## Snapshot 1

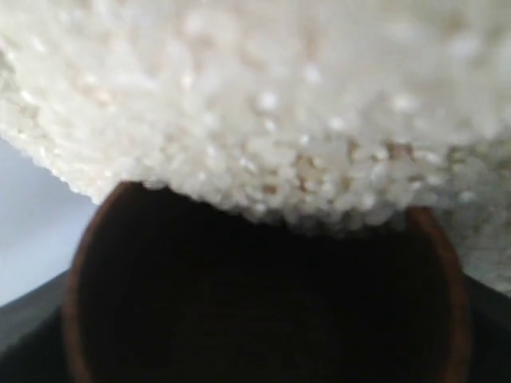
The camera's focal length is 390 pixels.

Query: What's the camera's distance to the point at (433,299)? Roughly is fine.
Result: ~7 centimetres
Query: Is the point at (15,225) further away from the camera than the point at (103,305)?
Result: yes
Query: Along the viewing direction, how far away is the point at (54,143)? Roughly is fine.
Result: ~11 centimetres
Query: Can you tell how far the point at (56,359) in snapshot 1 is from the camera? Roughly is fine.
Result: ~7 centimetres
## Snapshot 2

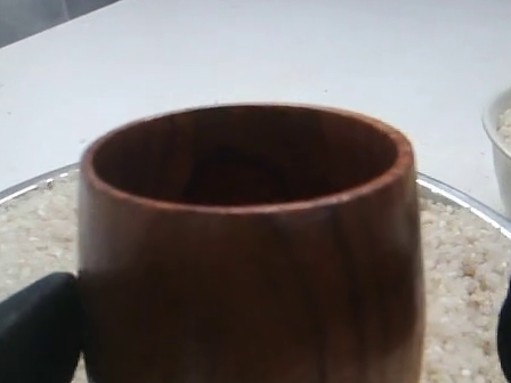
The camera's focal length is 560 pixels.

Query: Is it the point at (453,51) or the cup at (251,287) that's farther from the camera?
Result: the point at (453,51)
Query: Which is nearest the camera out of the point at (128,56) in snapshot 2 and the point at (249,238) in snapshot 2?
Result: the point at (249,238) in snapshot 2
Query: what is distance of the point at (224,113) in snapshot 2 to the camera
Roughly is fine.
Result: ~14 centimetres
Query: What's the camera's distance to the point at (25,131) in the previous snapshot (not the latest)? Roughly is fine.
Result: ~11 centimetres
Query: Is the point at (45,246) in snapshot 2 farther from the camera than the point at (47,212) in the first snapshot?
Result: no
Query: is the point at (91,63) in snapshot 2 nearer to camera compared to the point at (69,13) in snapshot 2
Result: yes
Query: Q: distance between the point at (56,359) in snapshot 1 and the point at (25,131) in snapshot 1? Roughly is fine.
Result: ~6 centimetres
